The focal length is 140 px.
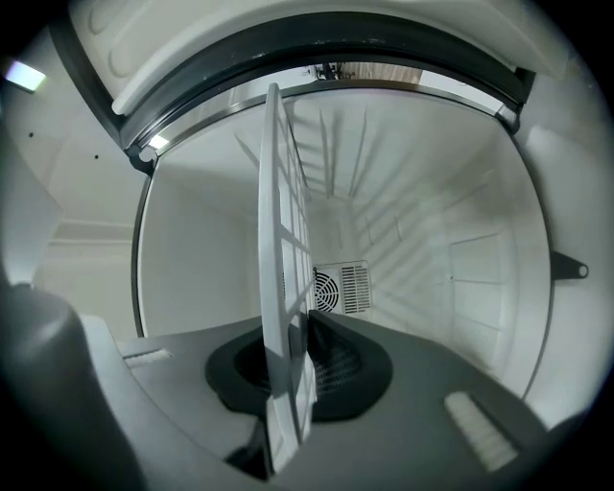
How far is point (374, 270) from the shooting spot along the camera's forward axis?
0.825 ft

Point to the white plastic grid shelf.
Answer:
[281, 221]

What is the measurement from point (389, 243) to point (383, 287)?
0.274 ft

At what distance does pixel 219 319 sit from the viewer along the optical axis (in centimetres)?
18.8

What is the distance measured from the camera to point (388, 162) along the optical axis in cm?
16.6

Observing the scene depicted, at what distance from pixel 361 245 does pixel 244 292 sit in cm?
24.2

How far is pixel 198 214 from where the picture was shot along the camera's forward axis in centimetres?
17.5

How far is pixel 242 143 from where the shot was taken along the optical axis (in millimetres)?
121

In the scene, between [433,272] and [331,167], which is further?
[433,272]

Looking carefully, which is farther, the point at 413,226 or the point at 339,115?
the point at 413,226

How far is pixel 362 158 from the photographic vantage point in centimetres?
16.0

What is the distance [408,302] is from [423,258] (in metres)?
0.090

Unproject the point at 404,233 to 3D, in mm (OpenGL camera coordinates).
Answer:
(189, 19, -250)

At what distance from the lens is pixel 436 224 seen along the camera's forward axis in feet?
0.779

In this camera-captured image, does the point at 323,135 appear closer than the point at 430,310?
Yes

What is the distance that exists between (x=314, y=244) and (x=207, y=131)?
229mm

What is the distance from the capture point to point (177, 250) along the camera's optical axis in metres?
0.140

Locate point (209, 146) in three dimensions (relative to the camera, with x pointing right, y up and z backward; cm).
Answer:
(-9.9, 10.0, -11.5)
